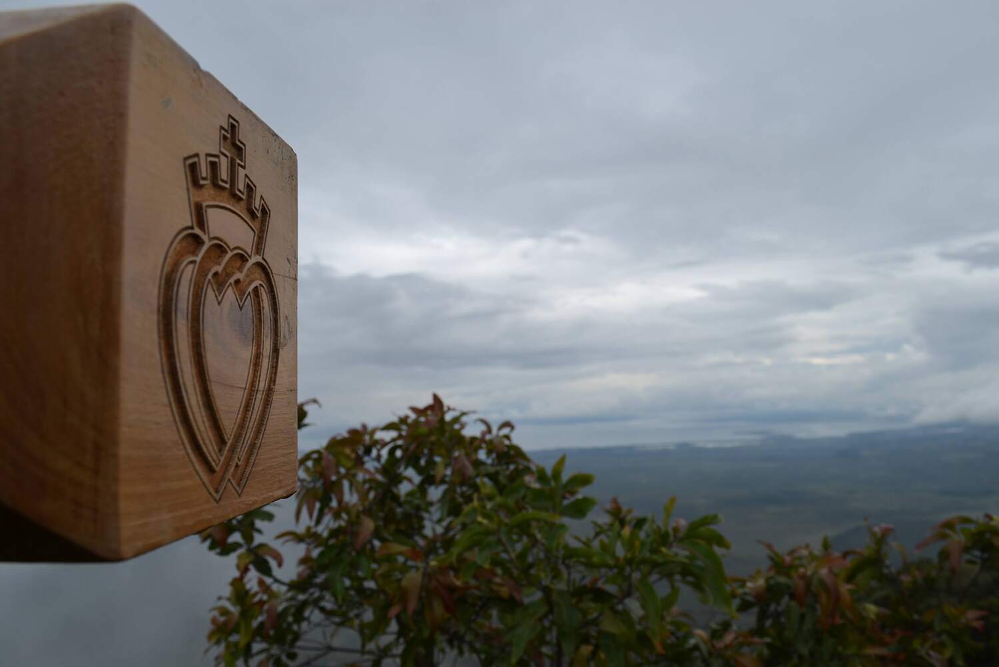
which is nearer, the green leaf at x=712, y=574 or the carved heart
Answer in a sentence.
=> Between the carved heart and the green leaf at x=712, y=574, the nearer to the camera turns out to be the carved heart.
Compute the real length of the carved crown. Round it. Answer in a sentence.
=> A ruler laid along the carved crown would read about 0.05 metres.
What's the camera's distance to the carved crown? Round it. Answer in a sentence.
=> The distance from the camera to the carved crown comes out to 0.31 metres.
